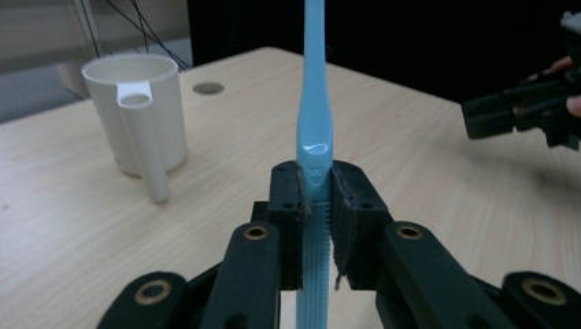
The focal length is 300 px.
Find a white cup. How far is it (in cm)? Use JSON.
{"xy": [148, 151], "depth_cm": 22.6}
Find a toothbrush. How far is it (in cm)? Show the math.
Location: (313, 243)
Opposite edges: (299, 164), (330, 164)
Size in pixels = 330 - 299 = 31 px
True size: about 1.0 cm
Distance from the camera = focal length * true size / size in pixels = 300 * 1.0 / 31 = 9.7 cm
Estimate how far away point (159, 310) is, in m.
0.052
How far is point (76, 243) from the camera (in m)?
0.223
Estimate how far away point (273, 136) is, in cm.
37.2
